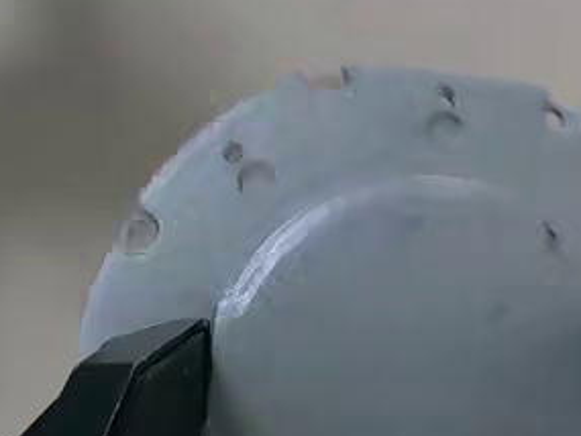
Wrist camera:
What is the depth value of point (349, 337)?
=> 0.097 metres
How far is it from point (111, 353) over to the lid seen at (400, 149)?
=> 0.044 metres
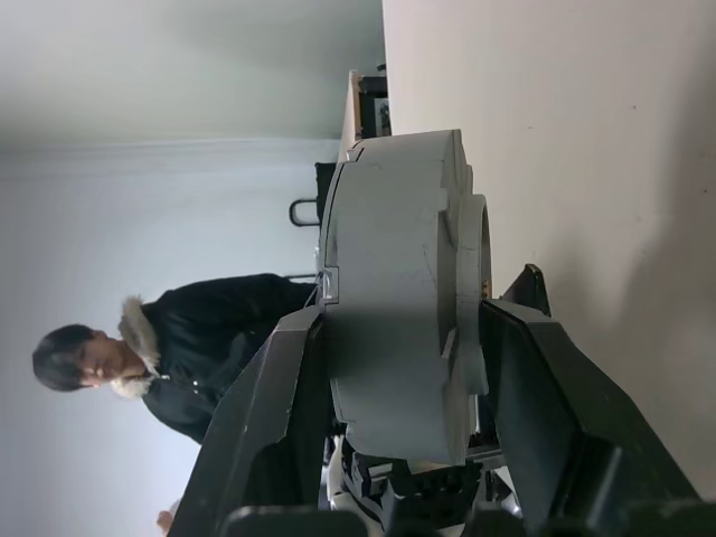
What is the depth value of point (615, 411)?
=> 0.061 metres
How far is it from the grey round motor housing seen at (397, 324) over to point (397, 197)?
=> 0.026 metres
